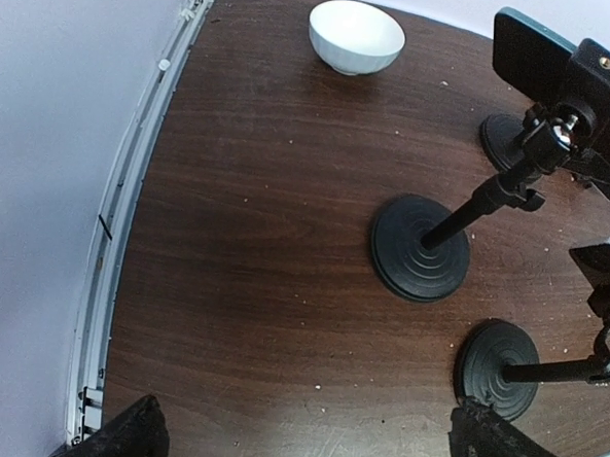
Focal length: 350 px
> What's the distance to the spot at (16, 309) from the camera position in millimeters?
218mm.
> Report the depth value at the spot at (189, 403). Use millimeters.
266mm.
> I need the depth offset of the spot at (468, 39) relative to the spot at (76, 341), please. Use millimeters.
195mm.
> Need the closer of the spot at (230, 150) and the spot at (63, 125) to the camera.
The spot at (63, 125).
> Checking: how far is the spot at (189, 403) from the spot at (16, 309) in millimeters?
174mm.
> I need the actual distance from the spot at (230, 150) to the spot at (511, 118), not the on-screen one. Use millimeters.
392mm.
